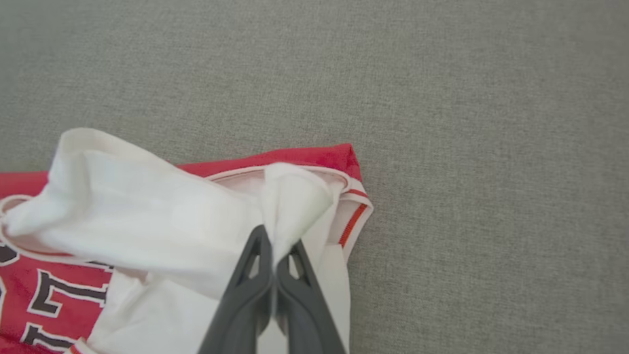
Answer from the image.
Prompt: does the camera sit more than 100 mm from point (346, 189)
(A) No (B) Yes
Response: (B) Yes

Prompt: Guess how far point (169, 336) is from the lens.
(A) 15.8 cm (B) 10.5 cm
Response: (A) 15.8 cm

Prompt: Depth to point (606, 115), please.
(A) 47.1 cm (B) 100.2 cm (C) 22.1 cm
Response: (C) 22.1 cm

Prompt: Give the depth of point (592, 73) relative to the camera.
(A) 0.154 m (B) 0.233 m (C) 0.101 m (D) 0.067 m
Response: (B) 0.233 m

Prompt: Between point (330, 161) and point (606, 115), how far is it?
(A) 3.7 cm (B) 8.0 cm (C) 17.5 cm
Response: (C) 17.5 cm

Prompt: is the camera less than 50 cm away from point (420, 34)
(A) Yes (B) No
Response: (A) Yes

